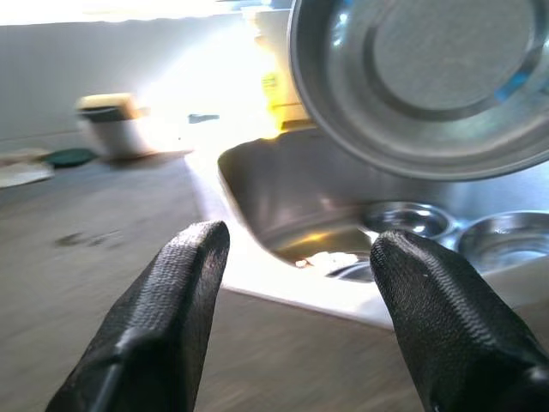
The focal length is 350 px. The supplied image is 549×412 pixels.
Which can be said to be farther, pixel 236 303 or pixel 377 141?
pixel 377 141

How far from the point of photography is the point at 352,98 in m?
0.23

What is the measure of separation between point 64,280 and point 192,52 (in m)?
0.47

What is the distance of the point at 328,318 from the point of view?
0.549 ft

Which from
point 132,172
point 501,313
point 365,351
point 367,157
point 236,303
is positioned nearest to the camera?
point 501,313

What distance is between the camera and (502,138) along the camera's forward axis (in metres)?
0.19

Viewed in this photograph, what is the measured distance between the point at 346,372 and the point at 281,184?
0.49m

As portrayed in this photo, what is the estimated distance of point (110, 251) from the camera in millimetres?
251

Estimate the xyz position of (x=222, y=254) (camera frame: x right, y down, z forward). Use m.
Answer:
(-0.016, 0.014, 0.099)

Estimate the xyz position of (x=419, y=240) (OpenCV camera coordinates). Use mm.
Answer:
(36, 10, 90)

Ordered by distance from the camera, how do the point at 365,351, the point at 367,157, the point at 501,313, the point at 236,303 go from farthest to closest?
the point at 367,157, the point at 236,303, the point at 365,351, the point at 501,313

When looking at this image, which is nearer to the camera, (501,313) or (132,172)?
(501,313)

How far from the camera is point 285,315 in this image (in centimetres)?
17.1

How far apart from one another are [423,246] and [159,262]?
0.202 feet

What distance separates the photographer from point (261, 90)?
558 millimetres

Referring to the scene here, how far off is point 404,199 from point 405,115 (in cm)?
49.3

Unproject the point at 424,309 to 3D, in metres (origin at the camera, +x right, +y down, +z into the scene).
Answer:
(0.031, 0.022, 0.073)

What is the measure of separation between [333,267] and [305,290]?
401 millimetres

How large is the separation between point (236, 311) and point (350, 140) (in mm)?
121

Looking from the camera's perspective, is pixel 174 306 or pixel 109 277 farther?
pixel 109 277

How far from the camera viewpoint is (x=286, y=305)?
178mm

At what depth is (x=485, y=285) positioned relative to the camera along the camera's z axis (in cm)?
6.9

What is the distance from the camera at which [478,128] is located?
199mm
